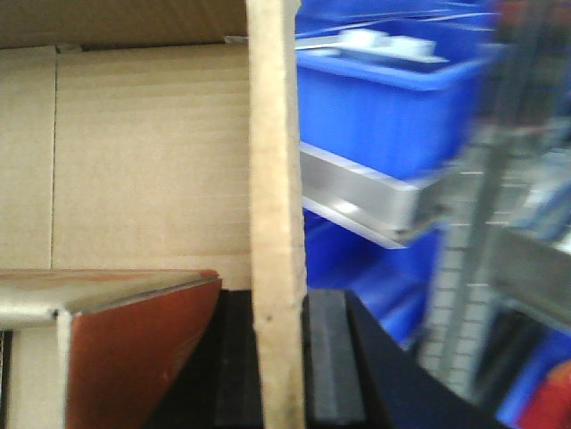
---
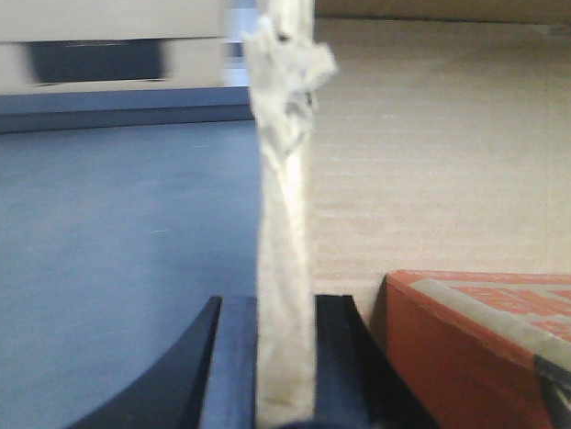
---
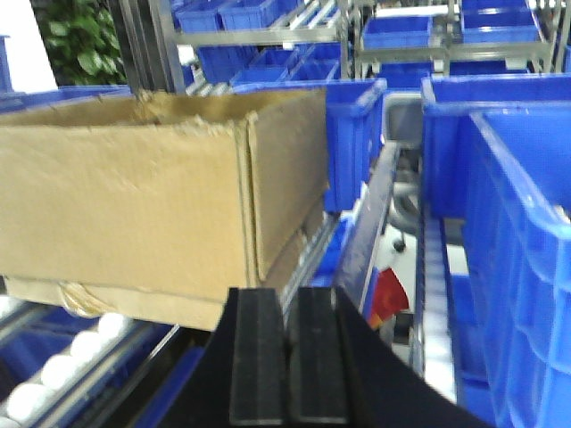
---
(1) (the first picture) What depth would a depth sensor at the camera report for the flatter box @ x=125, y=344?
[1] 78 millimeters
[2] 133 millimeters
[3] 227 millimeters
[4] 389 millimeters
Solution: [2] 133 millimeters
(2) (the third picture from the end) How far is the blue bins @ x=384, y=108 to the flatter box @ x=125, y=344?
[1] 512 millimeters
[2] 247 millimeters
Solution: [1] 512 millimeters
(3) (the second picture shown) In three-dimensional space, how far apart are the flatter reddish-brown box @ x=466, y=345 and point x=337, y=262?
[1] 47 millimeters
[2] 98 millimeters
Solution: [2] 98 millimeters
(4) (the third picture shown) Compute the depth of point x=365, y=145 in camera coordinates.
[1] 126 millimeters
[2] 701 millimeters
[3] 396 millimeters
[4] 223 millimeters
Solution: [2] 701 millimeters
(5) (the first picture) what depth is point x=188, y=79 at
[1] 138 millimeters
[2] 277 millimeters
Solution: [2] 277 millimeters
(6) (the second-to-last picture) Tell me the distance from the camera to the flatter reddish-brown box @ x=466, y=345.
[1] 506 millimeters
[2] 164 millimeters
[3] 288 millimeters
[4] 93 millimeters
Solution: [2] 164 millimeters
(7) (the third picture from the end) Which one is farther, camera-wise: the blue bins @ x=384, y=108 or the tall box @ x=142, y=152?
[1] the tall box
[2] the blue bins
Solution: [2] the blue bins
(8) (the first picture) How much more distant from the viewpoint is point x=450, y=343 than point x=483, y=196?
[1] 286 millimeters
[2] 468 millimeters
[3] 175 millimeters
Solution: [3] 175 millimeters
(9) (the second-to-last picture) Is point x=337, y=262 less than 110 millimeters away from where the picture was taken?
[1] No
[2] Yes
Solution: [1] No
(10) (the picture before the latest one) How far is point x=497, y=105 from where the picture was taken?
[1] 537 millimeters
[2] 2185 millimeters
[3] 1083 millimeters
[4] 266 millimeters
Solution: [4] 266 millimeters
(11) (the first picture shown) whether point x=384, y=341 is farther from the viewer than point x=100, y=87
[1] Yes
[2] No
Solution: [2] No
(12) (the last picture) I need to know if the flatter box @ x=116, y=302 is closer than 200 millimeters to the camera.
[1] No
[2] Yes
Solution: [1] No
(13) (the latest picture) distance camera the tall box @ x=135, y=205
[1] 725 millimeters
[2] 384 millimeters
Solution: [2] 384 millimeters
